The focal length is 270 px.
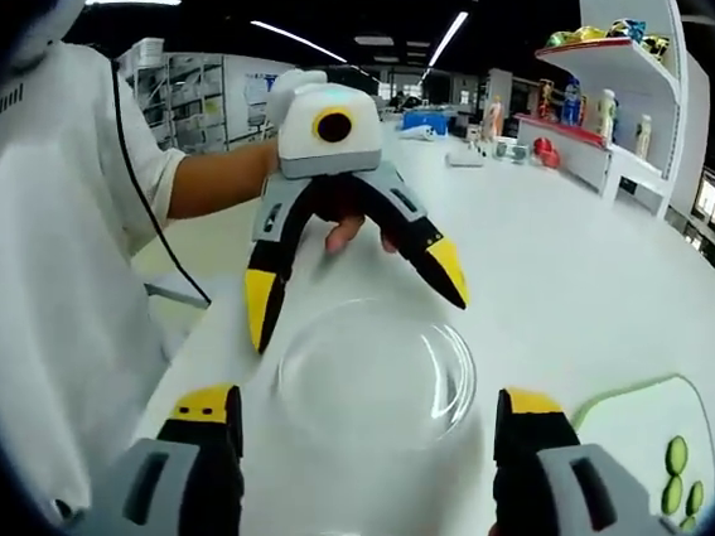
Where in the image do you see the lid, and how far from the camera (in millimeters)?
(375,370), 149 millimeters

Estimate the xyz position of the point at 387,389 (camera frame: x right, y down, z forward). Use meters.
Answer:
(0.016, 0.068, 0.138)

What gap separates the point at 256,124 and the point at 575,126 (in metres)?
6.398

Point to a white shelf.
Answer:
[634,97]

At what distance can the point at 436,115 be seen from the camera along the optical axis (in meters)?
0.978

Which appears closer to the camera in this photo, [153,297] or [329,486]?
[329,486]

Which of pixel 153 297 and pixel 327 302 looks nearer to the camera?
pixel 327 302

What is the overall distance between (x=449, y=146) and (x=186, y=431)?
0.894 metres

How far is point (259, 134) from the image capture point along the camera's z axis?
18.047ft

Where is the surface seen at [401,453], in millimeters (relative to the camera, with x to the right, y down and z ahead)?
(20, 91, 106)

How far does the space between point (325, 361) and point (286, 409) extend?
1.54 inches

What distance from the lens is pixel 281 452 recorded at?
10.6cm

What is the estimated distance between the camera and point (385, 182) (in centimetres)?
19.5

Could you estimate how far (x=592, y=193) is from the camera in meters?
0.501

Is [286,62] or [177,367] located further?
[286,62]

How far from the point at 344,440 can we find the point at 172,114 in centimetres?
519.8

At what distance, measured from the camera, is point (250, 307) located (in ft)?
0.477

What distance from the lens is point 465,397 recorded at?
0.422 ft

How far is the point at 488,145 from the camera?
845 mm
